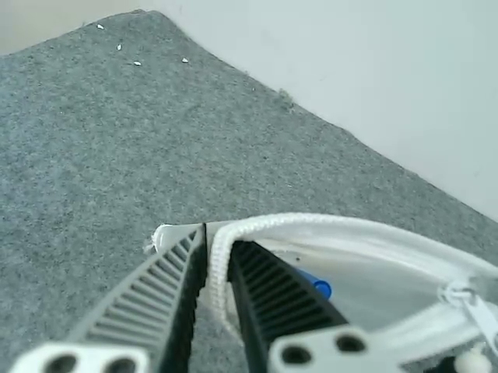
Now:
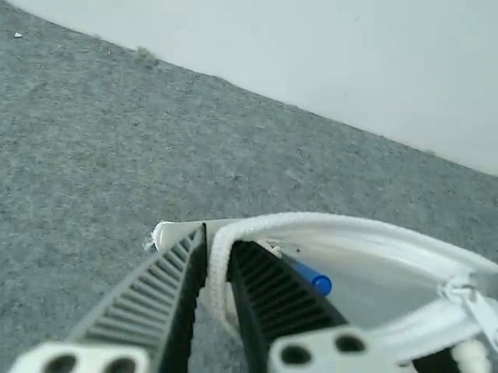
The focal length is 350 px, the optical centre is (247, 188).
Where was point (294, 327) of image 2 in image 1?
on the gripper
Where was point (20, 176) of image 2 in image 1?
[166, 180]
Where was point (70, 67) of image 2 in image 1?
[220, 96]
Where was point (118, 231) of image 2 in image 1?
hidden
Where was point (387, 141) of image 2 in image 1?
out of view
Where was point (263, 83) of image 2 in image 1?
[389, 145]
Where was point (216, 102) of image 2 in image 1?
[339, 153]
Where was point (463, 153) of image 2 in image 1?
out of view
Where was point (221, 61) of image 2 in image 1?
[353, 116]
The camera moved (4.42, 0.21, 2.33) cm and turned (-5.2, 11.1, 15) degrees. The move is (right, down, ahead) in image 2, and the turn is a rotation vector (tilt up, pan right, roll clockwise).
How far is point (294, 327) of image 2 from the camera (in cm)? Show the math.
In image 1: it moves with the camera, so can't triangulate
Depth ≈ 8.4 cm
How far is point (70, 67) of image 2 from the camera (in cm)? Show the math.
In image 1: (220, 96)
Lens distortion: small
Corrected for the turn = (220, 96) rotated by (5.2, -11.1, -15) degrees = (119, 77)
Shift in x = 119 - 70 = 49 px
Pixels from centre = 119 - 247 = -128 px
Depth = (focal length × move right - pixels from centre × move ahead) / shift = (350 × 4.42 - (-128) × 2.33) / 49 = (1547 - (-298.24)) / 49 = 1845.24 / 49 = 37.7 cm
